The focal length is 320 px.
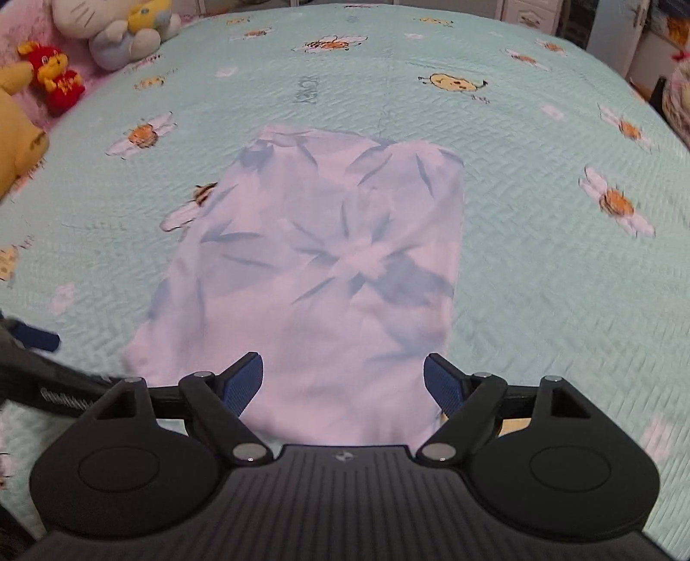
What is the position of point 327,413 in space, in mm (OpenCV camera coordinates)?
(-14, 95, 222)

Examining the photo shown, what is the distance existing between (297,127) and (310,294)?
0.917 ft

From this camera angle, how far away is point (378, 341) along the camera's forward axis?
0.26 metres

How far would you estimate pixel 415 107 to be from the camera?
17.64 inches

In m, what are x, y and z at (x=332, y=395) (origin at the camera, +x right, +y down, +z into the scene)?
(-0.011, 0.083, 0.229)

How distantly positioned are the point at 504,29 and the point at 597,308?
1120 millimetres

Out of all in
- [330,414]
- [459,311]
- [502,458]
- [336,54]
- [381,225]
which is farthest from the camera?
[336,54]

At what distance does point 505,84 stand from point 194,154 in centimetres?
60.3

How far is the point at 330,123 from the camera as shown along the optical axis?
1.388ft

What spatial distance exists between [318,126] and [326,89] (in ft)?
0.41

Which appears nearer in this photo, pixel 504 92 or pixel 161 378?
pixel 161 378

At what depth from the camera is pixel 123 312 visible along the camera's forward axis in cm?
27.5

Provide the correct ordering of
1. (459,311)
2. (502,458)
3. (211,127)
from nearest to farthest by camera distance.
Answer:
(502,458)
(459,311)
(211,127)

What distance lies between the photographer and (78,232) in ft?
1.11

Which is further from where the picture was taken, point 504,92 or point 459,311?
point 504,92

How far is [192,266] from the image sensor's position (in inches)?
11.49

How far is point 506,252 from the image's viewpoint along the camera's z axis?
0.30 m

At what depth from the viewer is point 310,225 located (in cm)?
30.8

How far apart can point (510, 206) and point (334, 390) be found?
0.918 feet

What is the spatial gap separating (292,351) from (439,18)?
46.85 inches

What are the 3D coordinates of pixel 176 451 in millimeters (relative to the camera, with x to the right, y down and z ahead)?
(-33, 33, 50)

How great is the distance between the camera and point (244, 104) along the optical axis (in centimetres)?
47.1

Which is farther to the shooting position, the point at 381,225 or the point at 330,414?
the point at 381,225
